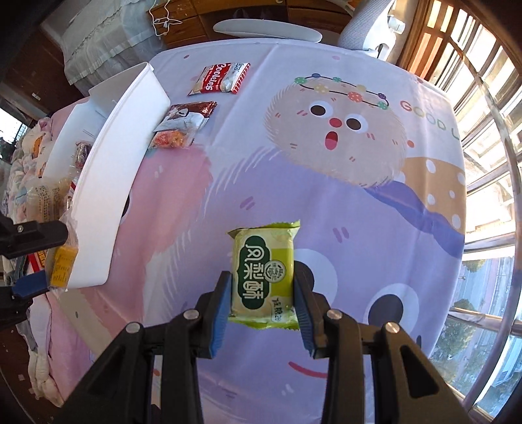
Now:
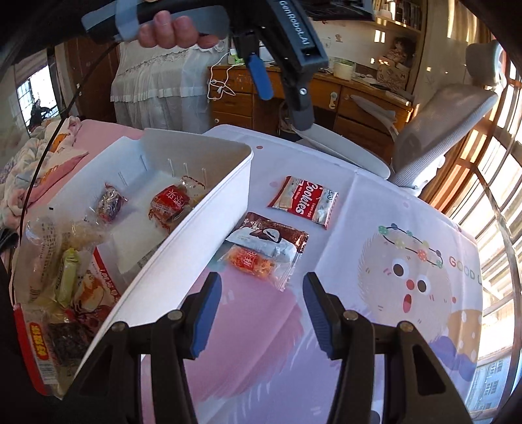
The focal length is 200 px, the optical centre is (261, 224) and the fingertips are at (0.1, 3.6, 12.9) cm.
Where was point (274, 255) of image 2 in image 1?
[186, 127]
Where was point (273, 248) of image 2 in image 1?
[182, 122]
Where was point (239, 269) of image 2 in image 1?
[163, 147]
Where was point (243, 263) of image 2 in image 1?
[162, 141]
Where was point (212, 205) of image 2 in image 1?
[122, 111]
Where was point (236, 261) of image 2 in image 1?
[158, 142]
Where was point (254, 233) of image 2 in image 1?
[170, 117]
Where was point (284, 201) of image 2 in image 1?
[197, 86]
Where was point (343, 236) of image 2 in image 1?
[252, 94]
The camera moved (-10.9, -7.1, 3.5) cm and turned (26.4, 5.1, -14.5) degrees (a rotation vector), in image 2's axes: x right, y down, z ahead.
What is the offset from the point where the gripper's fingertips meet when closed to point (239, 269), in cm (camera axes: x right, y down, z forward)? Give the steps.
Same point in image 1: (163, 147)
Lens distortion: too large to triangulate
Depth by eye ≈ 20.9 cm
Right of the camera = (x - centre x) · depth / focal length = (239 - 261) · 20.9 / 200 = -2.3 cm
Down from the camera = (y - centre y) · depth / focal length = (269 - 224) · 20.9 / 200 = 4.7 cm
Offset = (right, down, depth) - fingertips = (-2.3, 4.7, 20.9) - (0.1, 3.6, 12.9) = (-2.4, 1.1, 8.0) cm
If I closed now, would that point be between the fingertips? no
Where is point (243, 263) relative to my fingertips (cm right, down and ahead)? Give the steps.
Same point in image 1: (162, 141)
Lens distortion: too large to triangulate
Depth by eye ≈ 19.8 cm
Right of the camera = (x - centre x) · depth / focal length = (243 - 261) · 19.8 / 200 = -1.8 cm
Down from the camera = (y - centre y) · depth / focal length = (263 - 224) · 19.8 / 200 = 3.9 cm
Offset = (right, down, depth) - fingertips = (-1.8, 3.9, 19.8) - (0.1, 3.6, 12.9) = (-1.9, 0.3, 6.9) cm
If I closed now, would that point be between the fingertips? no
